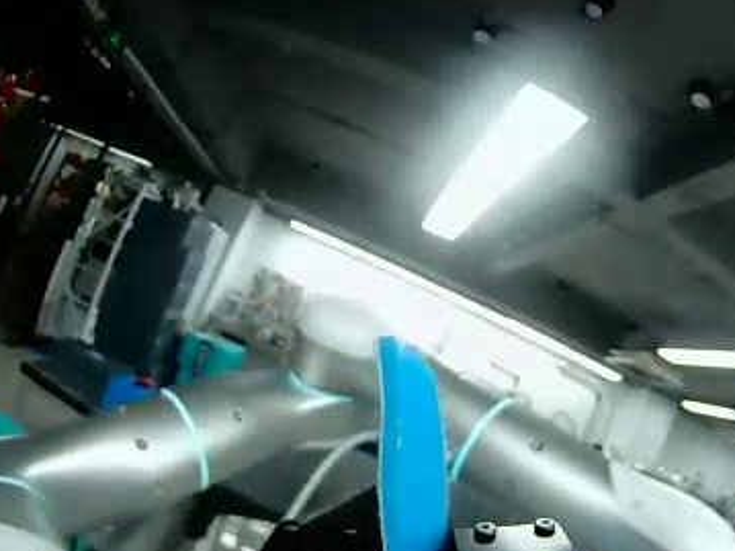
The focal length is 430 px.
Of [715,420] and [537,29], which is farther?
[715,420]

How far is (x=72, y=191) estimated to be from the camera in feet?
14.179

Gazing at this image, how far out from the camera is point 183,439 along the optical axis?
0.287m

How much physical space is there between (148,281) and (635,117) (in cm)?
280.4

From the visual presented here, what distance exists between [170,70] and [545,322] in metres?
5.206

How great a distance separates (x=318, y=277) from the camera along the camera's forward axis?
5448mm

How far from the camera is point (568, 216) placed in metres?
3.305

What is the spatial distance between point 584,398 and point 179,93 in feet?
20.082

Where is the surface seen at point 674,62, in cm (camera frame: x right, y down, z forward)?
(153.7, -119.6, 164.8)

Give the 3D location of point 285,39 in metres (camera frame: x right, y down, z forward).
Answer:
(-0.720, -1.969, 3.188)

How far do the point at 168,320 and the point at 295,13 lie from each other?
8.093ft

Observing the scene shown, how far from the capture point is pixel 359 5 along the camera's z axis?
2576mm

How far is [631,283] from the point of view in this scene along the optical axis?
3837mm

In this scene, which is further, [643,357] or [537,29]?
[643,357]

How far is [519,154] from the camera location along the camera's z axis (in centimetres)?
209.8

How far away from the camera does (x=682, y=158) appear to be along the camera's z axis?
1.998 m

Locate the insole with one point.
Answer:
(408, 502)

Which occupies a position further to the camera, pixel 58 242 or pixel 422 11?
pixel 58 242
